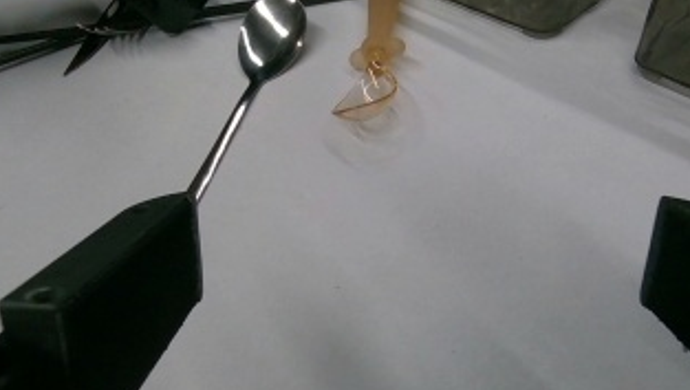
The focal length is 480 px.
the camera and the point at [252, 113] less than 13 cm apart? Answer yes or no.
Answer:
no
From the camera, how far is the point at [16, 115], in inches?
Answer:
The point at [16, 115] sits about 10.4 in away.
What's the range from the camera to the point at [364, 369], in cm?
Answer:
Depth: 13.7 cm.
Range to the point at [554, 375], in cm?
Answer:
Estimated at 12.5 cm.
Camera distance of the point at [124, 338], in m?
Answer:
About 0.070 m from the camera.
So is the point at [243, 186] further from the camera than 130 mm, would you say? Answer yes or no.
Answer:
yes
